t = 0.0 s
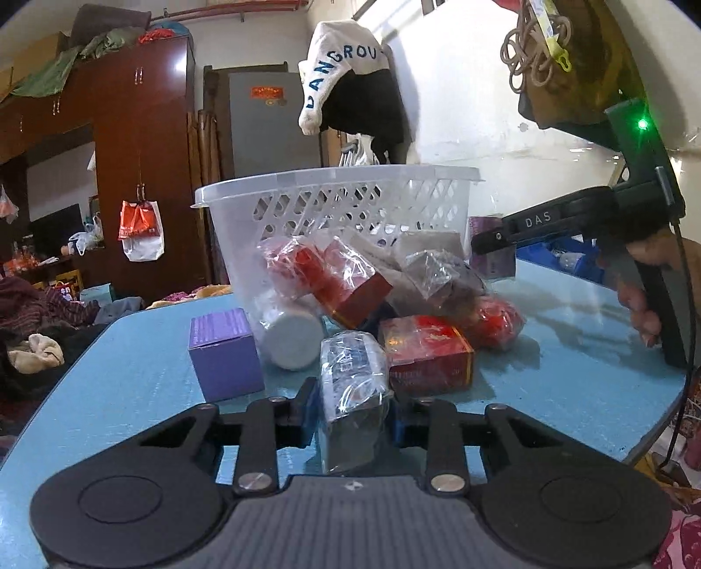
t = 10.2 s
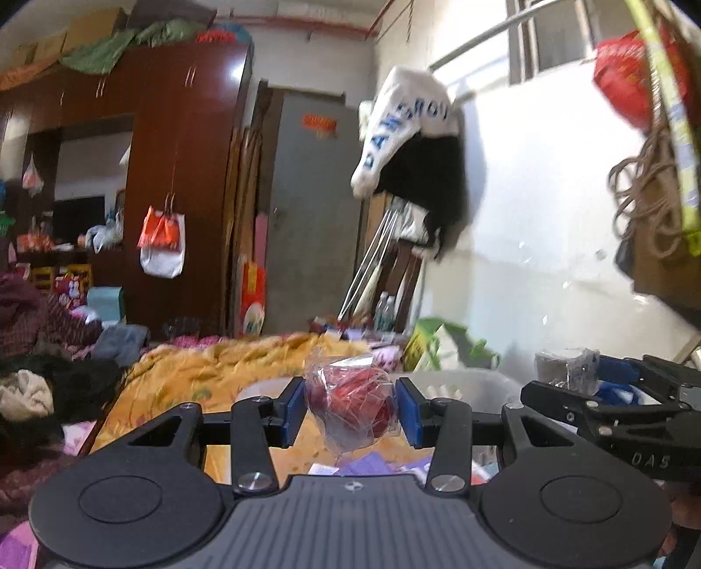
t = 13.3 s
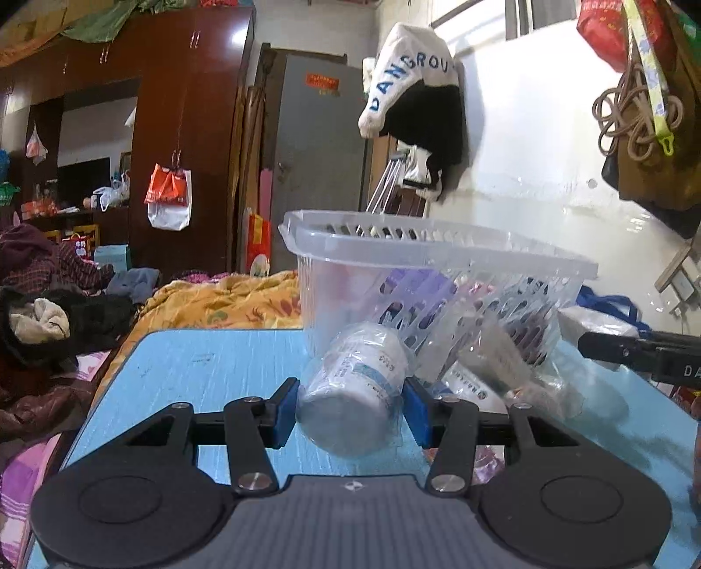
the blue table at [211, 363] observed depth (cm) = 27.2
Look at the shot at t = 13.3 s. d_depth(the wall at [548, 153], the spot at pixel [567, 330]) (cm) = 60.3
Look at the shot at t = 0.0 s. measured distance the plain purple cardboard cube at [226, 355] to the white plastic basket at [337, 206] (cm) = 15.4
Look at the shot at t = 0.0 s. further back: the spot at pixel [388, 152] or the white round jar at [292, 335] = spot at pixel [388, 152]
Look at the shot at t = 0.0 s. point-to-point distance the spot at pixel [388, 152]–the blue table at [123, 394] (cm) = 148.3
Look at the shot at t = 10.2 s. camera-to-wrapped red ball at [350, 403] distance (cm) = 12.6
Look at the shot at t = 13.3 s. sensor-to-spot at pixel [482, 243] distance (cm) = 39.3
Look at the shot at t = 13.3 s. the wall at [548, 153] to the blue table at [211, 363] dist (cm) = 107.1
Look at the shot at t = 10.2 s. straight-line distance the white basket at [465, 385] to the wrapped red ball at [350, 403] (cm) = 25.5
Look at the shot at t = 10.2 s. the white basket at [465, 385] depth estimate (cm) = 34.2
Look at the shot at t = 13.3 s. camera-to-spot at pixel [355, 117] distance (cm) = 239.6
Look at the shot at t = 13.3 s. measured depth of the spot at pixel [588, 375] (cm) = 29.8
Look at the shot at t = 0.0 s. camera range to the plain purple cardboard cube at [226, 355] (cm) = 17.2
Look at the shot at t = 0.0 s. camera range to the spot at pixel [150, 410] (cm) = 17.4
